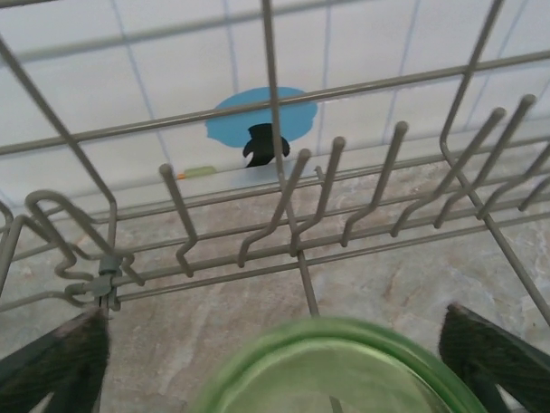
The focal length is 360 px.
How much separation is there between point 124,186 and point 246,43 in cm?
16.0

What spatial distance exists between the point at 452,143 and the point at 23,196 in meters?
0.38

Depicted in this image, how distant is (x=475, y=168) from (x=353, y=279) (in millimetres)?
138

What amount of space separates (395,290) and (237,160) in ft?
0.56

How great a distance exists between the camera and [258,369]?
9.4 cm

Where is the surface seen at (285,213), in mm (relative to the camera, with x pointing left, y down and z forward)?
(-8, 5, 264)

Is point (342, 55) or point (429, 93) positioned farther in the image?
point (429, 93)

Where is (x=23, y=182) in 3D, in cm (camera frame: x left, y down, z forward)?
(21.1, -2.0, 29.2)

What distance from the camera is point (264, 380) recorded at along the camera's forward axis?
3.68 inches

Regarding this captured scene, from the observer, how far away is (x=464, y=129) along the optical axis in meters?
0.32

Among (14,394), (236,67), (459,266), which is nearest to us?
(14,394)

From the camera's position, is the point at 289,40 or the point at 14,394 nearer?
the point at 14,394

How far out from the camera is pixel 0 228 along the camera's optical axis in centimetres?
26.7

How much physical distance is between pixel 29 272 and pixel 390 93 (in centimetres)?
30.2

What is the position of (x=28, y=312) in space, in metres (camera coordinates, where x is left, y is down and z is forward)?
(0.161, 0.069, 0.227)

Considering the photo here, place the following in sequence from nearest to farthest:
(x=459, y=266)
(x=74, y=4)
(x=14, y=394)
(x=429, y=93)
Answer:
(x=14, y=394) < (x=74, y=4) < (x=459, y=266) < (x=429, y=93)

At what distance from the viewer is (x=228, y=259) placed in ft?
0.79

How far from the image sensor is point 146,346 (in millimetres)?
211

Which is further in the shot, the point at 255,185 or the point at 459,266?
the point at 255,185

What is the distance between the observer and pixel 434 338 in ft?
0.66

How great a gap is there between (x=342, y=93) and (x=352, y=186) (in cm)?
7.1

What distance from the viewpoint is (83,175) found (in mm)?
295

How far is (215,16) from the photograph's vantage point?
21.8cm
